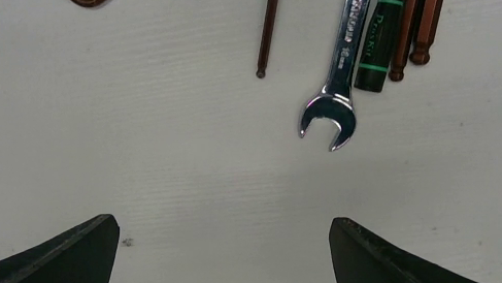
Question: How far away is the thin reddish-brown hex key near 271,2 from the hand's fingertips (meters)? Just the number.
Answer: 0.137

